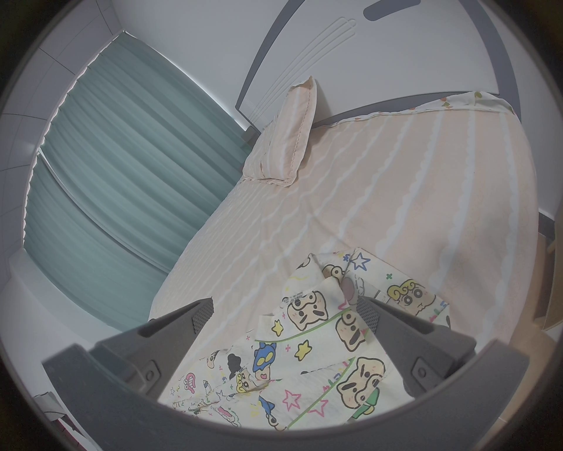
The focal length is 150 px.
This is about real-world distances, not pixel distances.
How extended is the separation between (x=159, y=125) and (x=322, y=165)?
5.276ft

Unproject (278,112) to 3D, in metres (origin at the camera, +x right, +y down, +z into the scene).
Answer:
(-0.018, -0.649, 0.745)

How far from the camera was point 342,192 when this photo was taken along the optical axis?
0.286 metres

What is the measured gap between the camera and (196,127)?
3.921 ft

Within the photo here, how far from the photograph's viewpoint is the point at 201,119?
1185 millimetres

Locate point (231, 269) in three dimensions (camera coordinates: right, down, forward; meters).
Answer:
(-0.141, 0.122, 0.409)

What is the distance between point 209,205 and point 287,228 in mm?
1389

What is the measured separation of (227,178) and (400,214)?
5.146 ft

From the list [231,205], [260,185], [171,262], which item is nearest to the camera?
[260,185]

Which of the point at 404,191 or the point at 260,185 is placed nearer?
the point at 404,191

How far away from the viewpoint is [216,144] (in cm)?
133.5

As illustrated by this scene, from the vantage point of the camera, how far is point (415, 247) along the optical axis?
143 mm

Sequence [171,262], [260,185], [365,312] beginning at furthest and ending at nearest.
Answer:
1. [171,262]
2. [260,185]
3. [365,312]

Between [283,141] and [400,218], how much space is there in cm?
45.6

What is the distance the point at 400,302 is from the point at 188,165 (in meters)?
1.687

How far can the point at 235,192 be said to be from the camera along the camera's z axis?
1011 millimetres

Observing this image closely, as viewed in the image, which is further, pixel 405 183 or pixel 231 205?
pixel 231 205

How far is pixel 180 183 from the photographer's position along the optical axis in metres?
1.294

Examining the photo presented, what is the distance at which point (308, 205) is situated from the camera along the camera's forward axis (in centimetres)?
33.6

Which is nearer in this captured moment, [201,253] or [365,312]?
[365,312]

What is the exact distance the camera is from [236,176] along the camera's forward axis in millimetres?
1525

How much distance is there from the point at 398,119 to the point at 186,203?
167.2 centimetres

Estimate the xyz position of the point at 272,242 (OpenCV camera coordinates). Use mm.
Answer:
(-21, 37, 348)
